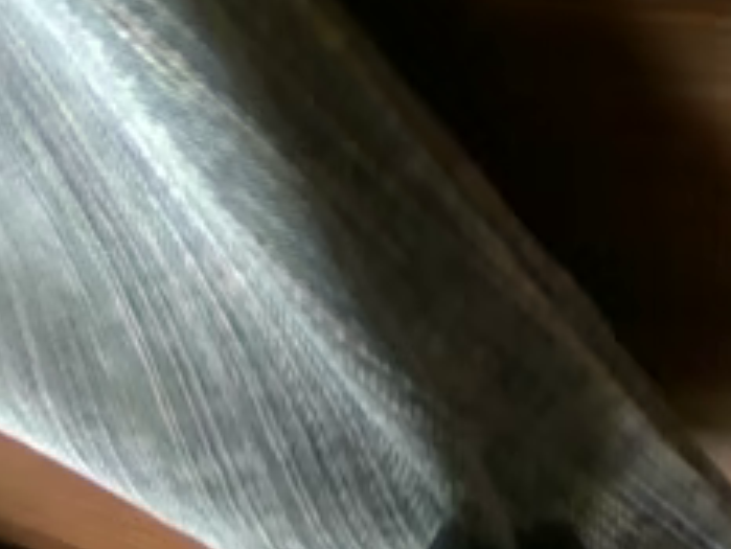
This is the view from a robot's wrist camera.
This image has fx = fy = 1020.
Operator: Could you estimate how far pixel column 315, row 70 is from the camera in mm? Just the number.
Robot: 108
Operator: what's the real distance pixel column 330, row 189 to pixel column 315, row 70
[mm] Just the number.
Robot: 13
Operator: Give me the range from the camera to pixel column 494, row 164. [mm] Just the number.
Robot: 126
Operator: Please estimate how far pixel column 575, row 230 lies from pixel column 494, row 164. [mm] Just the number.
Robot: 14
